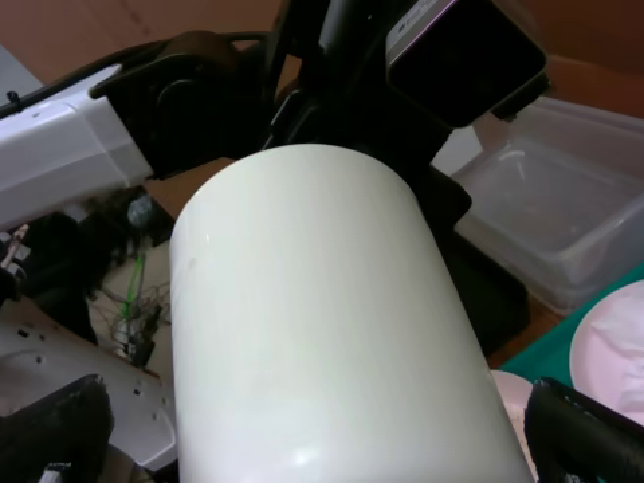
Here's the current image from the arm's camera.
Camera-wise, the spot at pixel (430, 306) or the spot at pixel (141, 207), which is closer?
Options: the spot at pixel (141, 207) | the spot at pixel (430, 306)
the spot at pixel (430, 306)
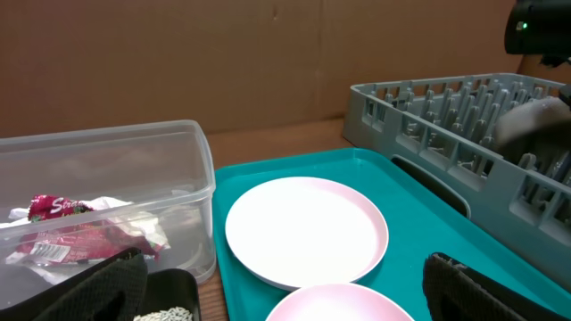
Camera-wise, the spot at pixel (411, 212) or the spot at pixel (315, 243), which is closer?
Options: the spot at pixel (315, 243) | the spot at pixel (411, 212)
the spot at pixel (315, 243)
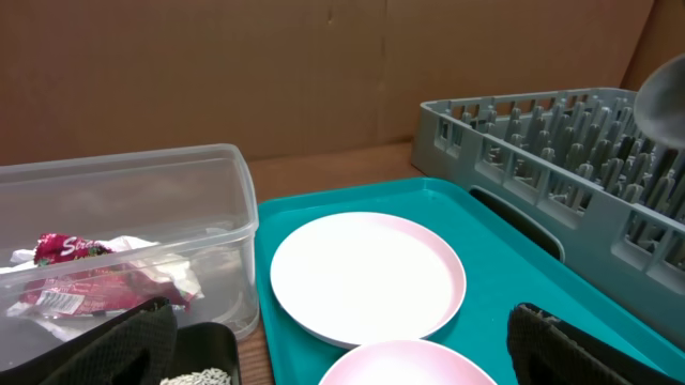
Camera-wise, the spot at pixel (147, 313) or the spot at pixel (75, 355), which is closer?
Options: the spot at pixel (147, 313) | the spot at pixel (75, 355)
the spot at pixel (75, 355)
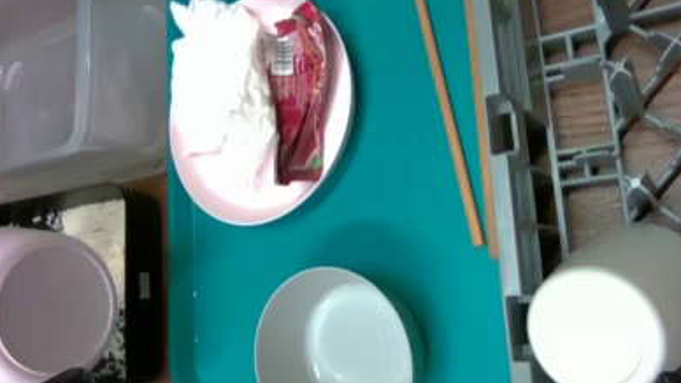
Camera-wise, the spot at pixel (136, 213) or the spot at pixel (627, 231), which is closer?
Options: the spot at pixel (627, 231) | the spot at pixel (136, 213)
the spot at pixel (627, 231)
